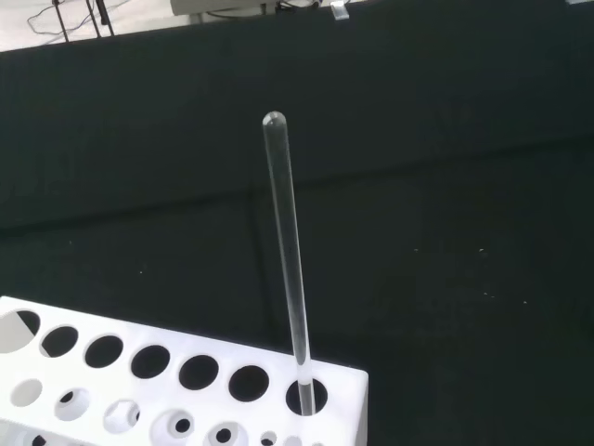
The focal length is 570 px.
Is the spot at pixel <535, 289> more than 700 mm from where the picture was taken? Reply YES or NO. NO.
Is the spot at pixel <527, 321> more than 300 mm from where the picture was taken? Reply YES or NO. YES.
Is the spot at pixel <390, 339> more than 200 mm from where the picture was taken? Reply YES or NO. YES.
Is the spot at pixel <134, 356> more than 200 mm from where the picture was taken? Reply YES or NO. YES.
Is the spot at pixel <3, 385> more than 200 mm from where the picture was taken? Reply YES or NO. YES.
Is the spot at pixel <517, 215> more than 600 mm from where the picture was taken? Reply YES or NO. NO.
